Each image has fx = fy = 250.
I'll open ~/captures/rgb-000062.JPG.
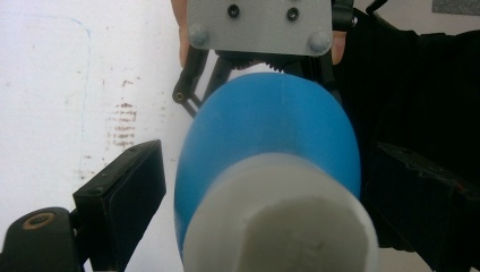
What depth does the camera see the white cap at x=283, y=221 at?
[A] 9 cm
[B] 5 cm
B
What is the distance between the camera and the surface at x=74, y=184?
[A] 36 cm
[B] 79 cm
A
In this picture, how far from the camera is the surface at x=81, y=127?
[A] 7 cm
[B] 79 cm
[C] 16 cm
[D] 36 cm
D
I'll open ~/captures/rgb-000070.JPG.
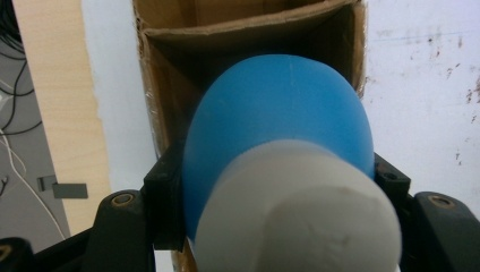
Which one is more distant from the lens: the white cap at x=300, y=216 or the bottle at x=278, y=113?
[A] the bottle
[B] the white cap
A
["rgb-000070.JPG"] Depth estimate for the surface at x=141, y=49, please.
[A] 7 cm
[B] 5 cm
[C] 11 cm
C
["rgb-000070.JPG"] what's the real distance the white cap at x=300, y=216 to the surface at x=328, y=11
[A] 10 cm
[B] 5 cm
A
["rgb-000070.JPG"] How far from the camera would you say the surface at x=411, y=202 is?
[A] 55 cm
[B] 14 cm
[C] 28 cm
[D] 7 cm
D
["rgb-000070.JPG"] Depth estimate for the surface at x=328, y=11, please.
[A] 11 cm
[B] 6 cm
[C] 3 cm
A
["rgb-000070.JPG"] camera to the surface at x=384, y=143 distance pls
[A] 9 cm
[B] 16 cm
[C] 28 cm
C
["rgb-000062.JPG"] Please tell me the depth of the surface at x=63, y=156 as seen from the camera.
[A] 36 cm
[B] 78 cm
A
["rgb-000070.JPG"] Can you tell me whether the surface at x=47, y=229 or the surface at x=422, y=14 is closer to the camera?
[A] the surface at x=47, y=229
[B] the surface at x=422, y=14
B
